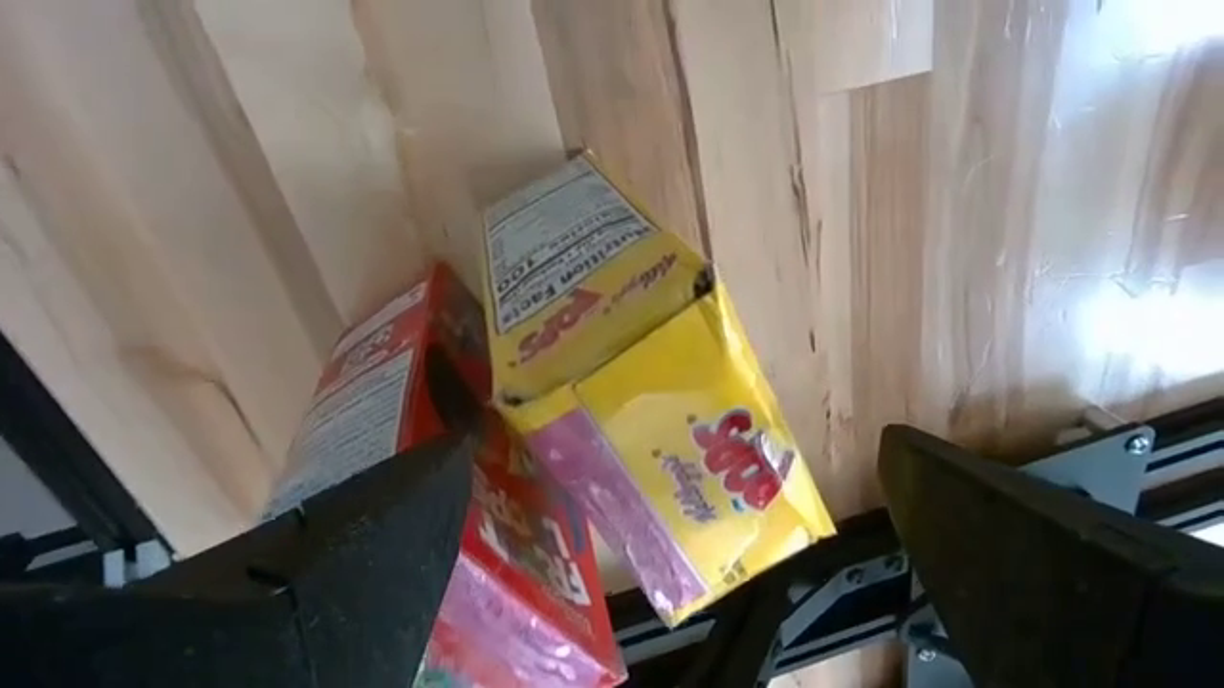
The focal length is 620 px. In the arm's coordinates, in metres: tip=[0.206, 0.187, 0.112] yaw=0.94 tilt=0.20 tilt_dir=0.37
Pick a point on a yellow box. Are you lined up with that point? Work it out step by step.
Yellow box: at (641, 364)
Where the gripper would land: (682, 448)
Gap right in the picture ~ -0.008 m
Gap up in the picture ~ 0.019 m
Picture right, in the arm's axes = (cos(yaw), sin(yaw)) = (cos(0.94), sin(0.94)) = (0.590, 0.808)
Picture up, in the arm's axes = (-sin(yaw), cos(yaw)) = (-0.808, 0.590)
Move = gap right * picture right + gap up * picture up = -0.008 * (0.590, 0.808) + 0.019 * (-0.808, 0.590) = (-0.020, 0.005) m
New position = tip + move = (0.206, 0.187) + (-0.020, 0.005) = (0.186, 0.192) m
Length of the move = sqrt((-0.020)**2 + 0.005**2) = 0.021 m
Lined up (within 0.02 m)? 0.021 >= 0.02, so no
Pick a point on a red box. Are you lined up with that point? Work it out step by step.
Red box: at (383, 400)
Where the gripper would land: (682, 448)
Gap right in the picture ~ -0.059 m
Gap up in the picture ~ -0.008 m (measured in the arm's xy plane; from this camera angle, the point appears above the landing spot)
Picture right, in the arm's axes = (cos(yaw), sin(yaw)) = (cos(0.94), sin(0.94)) = (0.590, 0.808)
Picture up, in the arm's axes = (-sin(yaw), cos(yaw)) = (-0.808, 0.590)
Move = gap right * picture right + gap up * picture up = -0.059 * (0.590, 0.808) + (-0.008) * (-0.808, 0.590) = (-0.028, -0.052) m
New position = tip + move = (0.206, 0.187) + (-0.028, -0.052) = (0.178, 0.135) m
Length of the move = sqrt((-0.028)**2 + (-0.052)**2) = 0.059 m
Lined up (within 0.02 m)? 0.059 >= 0.02, so no
